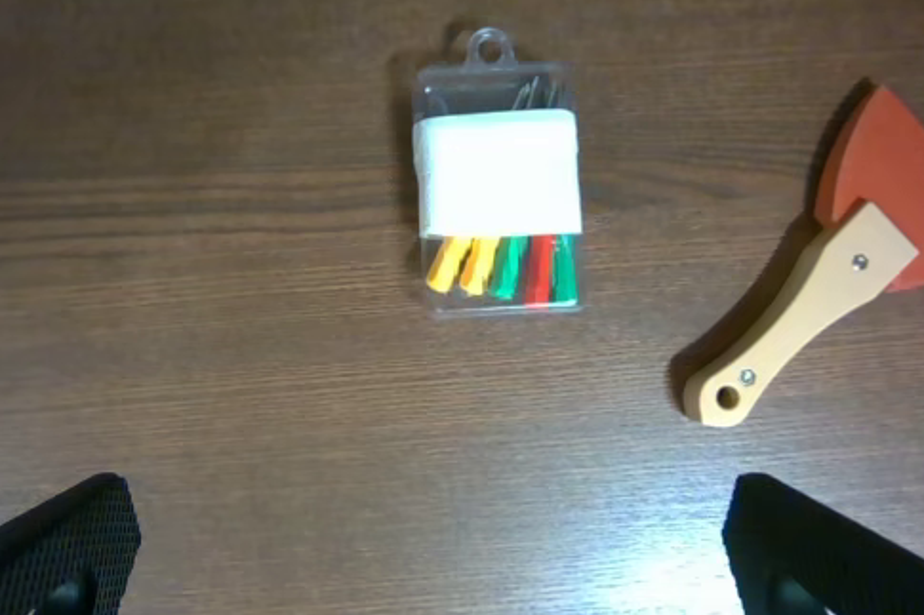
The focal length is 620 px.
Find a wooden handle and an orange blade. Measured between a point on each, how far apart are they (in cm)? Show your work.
Wooden handle: pixel (860, 252), depth ≈ 28.3 cm
Orange blade: pixel (890, 168), depth ≈ 29.2 cm
Gap in the image plane ≈ 4.6 cm
Depth gap = 29.2 - 28.3 = 0.9 cm
Straight-line distance = √(gap in the image plane² + depth gap²) = √(4.6² + 0.9²) = 4.7 cm
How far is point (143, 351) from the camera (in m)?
0.282
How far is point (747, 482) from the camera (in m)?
0.089
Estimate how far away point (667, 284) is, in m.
0.295
